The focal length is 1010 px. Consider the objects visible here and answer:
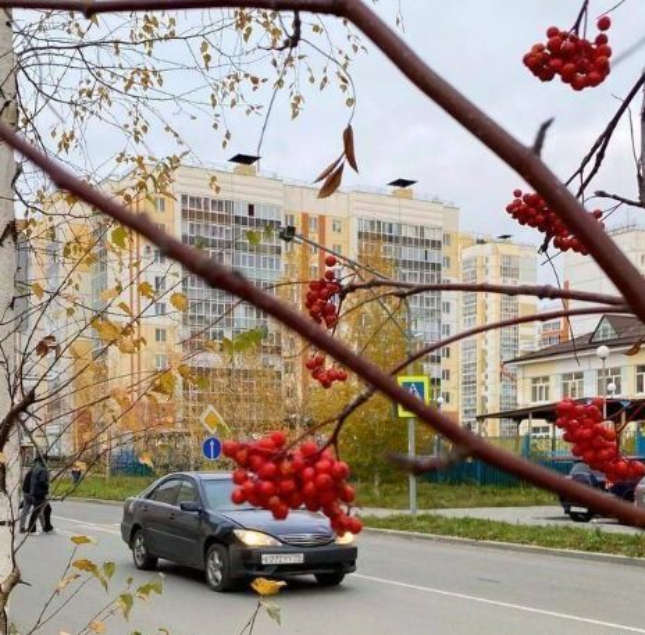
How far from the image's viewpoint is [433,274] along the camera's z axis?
59.9 metres

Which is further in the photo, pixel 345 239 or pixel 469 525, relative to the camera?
pixel 345 239

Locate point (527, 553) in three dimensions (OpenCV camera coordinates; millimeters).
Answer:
(3204, 3705, 16170)

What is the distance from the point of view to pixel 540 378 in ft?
205

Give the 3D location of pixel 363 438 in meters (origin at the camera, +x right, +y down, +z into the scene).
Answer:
(1.18, 3.52, 29.60)

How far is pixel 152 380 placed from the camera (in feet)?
10.5

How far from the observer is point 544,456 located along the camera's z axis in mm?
33959

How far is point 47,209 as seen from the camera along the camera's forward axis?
4.29 m

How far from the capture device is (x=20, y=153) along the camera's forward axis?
2.12 ft

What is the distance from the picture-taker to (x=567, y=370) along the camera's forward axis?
52.9 metres

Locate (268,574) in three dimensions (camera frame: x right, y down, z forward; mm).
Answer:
(-634, 3027, 11936)

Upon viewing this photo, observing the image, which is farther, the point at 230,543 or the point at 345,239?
the point at 345,239

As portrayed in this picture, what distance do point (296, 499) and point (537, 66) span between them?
1.01 m

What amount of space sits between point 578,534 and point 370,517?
6.22m

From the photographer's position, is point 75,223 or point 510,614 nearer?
point 75,223

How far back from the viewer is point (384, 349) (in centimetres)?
2416

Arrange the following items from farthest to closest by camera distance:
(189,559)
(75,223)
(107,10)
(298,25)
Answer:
(189,559)
(75,223)
(298,25)
(107,10)

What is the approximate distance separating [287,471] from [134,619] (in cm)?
976

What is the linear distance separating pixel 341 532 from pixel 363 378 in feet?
1.52

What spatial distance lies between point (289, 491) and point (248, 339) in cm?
159

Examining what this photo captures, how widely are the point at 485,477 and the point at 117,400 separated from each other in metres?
32.1

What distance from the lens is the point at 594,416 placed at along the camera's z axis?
77.7 inches

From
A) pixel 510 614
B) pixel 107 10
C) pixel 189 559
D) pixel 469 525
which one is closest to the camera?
pixel 107 10
